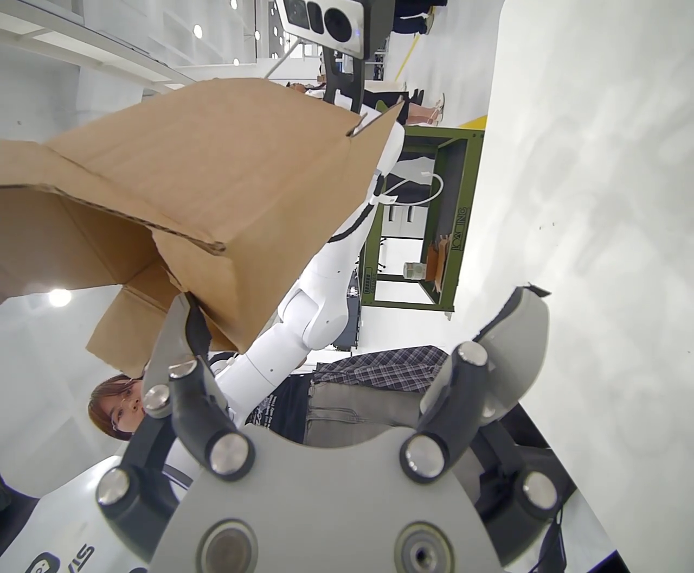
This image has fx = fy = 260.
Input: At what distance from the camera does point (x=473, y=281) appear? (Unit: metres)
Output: 0.508 m
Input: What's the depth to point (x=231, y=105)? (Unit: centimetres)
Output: 10.7 cm
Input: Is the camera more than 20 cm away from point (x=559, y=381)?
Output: yes
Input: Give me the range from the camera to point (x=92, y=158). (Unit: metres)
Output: 0.076 m
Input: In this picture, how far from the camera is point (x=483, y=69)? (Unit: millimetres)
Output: 1437 mm
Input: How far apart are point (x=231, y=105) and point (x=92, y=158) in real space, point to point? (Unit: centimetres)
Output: 5.6 cm
